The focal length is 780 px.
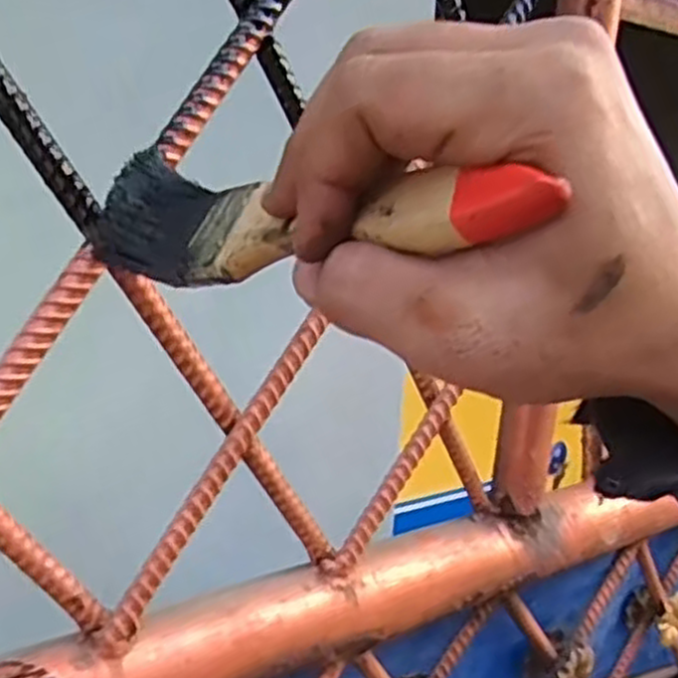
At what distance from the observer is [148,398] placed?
1.356 ft

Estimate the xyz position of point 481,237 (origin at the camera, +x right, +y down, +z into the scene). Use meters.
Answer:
(0.030, -0.021, 0.163)

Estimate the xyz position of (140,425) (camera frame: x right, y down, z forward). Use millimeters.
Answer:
(-105, 46, 414)

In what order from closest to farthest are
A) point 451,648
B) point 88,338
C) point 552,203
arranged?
1. point 552,203
2. point 88,338
3. point 451,648

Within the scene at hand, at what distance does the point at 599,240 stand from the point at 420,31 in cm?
6.5

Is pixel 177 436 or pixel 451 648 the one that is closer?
pixel 177 436

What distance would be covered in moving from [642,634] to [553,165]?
572 millimetres

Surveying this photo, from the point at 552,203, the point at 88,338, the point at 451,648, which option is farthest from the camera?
the point at 451,648

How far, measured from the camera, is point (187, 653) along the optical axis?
0.33 m

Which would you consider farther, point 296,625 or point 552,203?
point 296,625

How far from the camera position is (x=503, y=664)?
54.0 cm

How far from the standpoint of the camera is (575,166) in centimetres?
15.6

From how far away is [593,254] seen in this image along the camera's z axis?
6.31 inches

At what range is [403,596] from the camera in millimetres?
399

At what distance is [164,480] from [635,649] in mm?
424

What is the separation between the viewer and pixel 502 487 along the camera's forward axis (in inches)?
18.13

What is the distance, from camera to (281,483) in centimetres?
36.0

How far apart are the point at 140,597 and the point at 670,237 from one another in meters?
0.25

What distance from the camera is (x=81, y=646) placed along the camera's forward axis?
31.4 centimetres

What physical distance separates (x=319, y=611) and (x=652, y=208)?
26.9 centimetres

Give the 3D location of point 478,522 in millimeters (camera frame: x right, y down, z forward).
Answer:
(81, 106, 454)

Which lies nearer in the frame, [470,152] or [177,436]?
[470,152]
